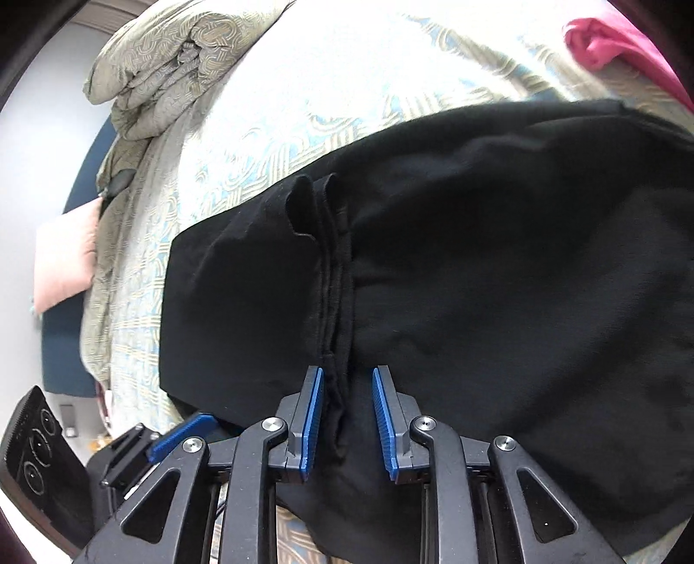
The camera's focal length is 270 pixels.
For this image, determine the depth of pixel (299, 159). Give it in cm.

I'd say 19.6 centimeters.

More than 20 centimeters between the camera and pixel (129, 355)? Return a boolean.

True

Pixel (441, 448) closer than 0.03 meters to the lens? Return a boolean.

False

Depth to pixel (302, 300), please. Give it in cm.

It's 14.6 centimeters away.

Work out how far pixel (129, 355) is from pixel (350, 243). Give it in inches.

22.4 inches or so.

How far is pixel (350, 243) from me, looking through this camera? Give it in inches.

The camera is 5.5 inches from pixel (350, 243).

